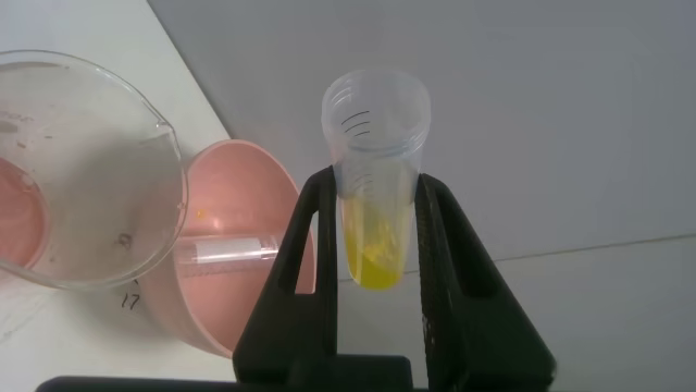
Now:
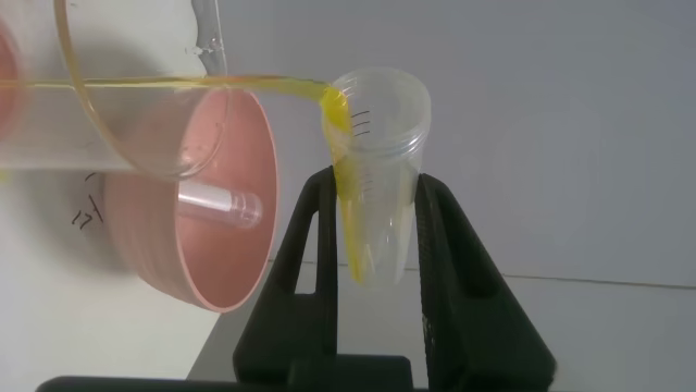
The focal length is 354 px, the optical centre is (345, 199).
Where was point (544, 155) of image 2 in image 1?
[601, 99]
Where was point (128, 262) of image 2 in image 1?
[170, 333]
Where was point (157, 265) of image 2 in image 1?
[185, 334]
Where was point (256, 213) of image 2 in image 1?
hidden
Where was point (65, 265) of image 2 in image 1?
[125, 343]
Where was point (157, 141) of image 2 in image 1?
[156, 222]
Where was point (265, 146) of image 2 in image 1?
[283, 183]
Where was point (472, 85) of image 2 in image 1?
[482, 51]
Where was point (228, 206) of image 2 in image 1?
[259, 252]
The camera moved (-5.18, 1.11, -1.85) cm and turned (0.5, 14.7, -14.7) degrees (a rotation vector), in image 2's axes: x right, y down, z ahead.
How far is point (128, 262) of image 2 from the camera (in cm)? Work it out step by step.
Match in image 1: (170, 333)
Lens distortion: small
Without the rotation = (170, 333) rotated by (-0.5, -14.7, 14.7) degrees = (-1, 292)
Parallax in x = -1 - 128 = -129 px
Pixels from centre = -1 - 345 = -346 px
Depth = (focal length * move right - pixels from centre * move ahead) / parallax = (354 * (-5.18) - (-346) * (-1.85)) / (-129) = (-1833.72 - 640.1) / (-129) = -2473.82 / (-129) = 19.2 cm
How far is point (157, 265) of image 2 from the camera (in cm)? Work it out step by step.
Match in image 1: (185, 334)
Lens distortion: small
Without the rotation = (185, 334) rotated by (-0.5, -14.7, 14.7) degrees = (20, 296)
Parallax in x = 20 - 157 = -137 px
Pixels from centre = 20 - 345 = -325 px
Depth = (focal length * move right - pixels from centre * move ahead) / parallax = (354 * (-5.18) - (-325) * (-1.85)) / (-137) = (-1833.72 - 601.25) / (-137) = -2434.97 / (-137) = 17.8 cm
